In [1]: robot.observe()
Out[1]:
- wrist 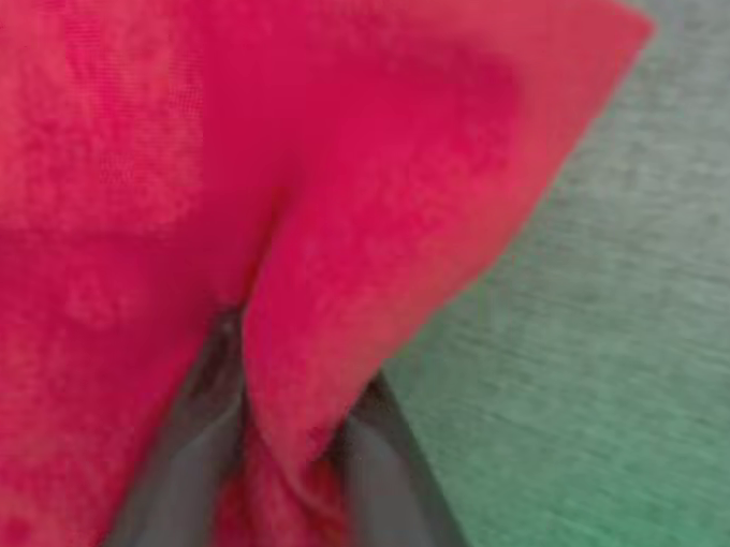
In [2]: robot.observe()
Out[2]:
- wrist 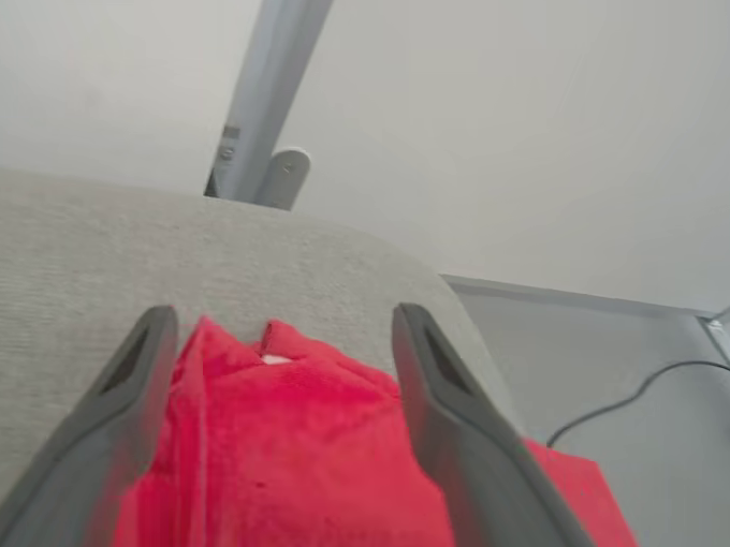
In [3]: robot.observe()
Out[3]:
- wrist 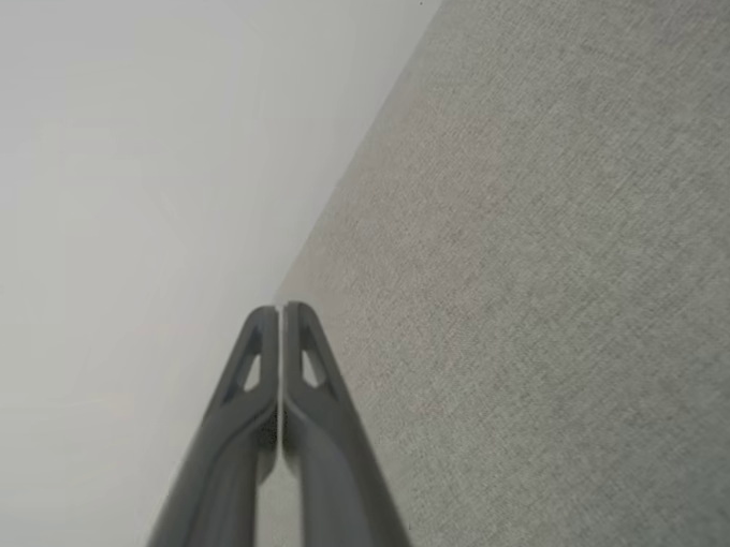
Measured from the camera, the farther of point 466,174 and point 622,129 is point 466,174.
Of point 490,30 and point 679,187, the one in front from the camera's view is point 679,187.
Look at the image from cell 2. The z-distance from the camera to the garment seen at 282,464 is 18.9 cm.
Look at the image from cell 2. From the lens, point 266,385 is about 21.3 cm away.
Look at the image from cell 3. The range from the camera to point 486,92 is 26.7 cm.
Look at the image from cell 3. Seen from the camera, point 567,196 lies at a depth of 20.6 cm.
